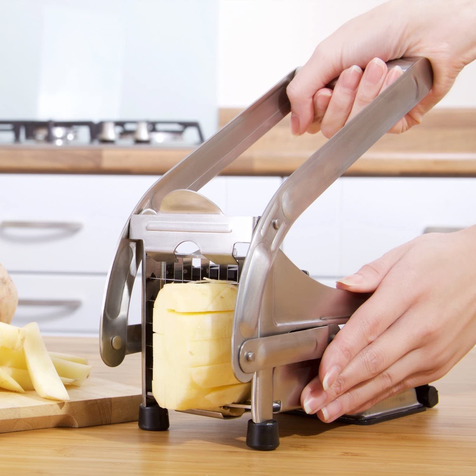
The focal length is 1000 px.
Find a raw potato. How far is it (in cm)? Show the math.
Position in the image: (195, 348)
Edges: (192, 283), (198, 408)
Size in pixels = sqrt((198 - 192)^2 + (408 - 283)^2) = 125 px
True size ≈ 8.6 cm
Distance from the camera = focal length * true size / size in pixels = 1000 * 8.6 / 125 = 68.8 cm
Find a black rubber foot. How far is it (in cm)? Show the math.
Position in the image: (262, 435)
Edges: (246, 435), (279, 435)
Size in pixels = 279 - 246 = 33 px
True size ≈ 2.2 cm
Distance from the camera = focal length * true size / size in pixels = 1000 * 2.2 / 33 = 66.7 cm
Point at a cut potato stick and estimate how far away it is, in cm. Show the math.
Position in the image: (42, 366)
Edges: (26, 325), (56, 399)
Size in pixels = sqrt((56 - 26)^2 + (399 - 325)^2) = 80 px
True size ≈ 6.4 cm
Distance from the camera = focal length * true size / size in pixels = 1000 * 6.4 / 80 = 80.0 cm
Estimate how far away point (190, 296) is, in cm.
68.5
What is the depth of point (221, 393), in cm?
69.6
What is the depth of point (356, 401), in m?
0.737
